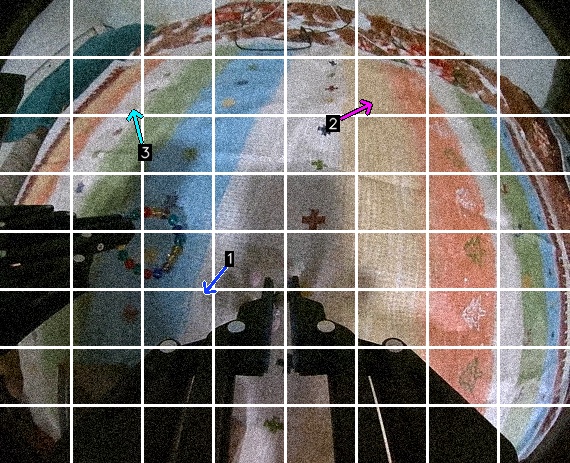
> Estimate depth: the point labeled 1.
~16.1 cm
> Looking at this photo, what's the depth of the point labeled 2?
~26.3 cm
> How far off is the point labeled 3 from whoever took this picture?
~27.4 cm
